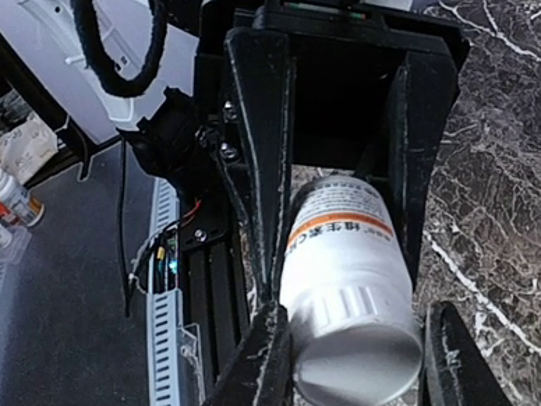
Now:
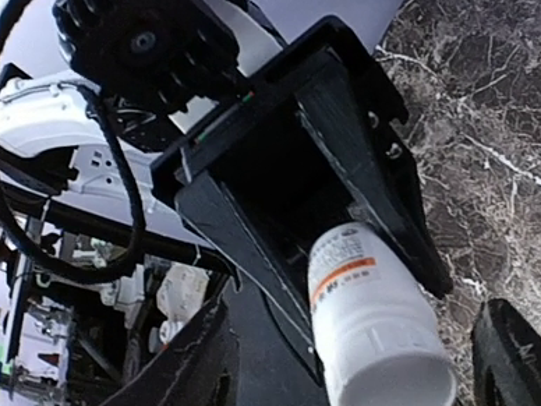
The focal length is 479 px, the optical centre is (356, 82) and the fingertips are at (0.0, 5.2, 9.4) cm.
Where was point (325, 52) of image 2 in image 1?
[443, 45]
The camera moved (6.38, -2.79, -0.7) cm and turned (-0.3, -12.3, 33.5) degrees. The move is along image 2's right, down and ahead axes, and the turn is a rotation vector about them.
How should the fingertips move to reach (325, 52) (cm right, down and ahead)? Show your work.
In image 1: (443, 45)
Lens distortion: small
Without the rotation = (443, 45) rotated by (0.3, 12.3, -33.5) degrees = (510, -34)
Parallax in x = 510 - 325 = 185 px
Pixels from centre = 510 - 356 = 154 px
Depth = (focal length · move right - pixels from centre · move ahead) / parallax = (479 · 6.38 - 154 · (-0.7)) / 185 = (3056.02 - (-107.8)) / 185 = 3163.82 / 185 = 17.1 cm
Right of the camera = (x - centre x) · depth / focal length = (325 - 356) · 17.1 / 479 = -1.1 cm
Down from the camera = (y - centre y) · depth / focal length = (52 - 82) · 17.1 / 479 = -1.1 cm
From the fingertips = (right, down, depth) - fingertips = (-1.1, -1.1, 17.1) - (0.0, 5.2, 9.4) = (-1.1, -6.3, 7.7) cm
Would closing now pinch that exact spot? no
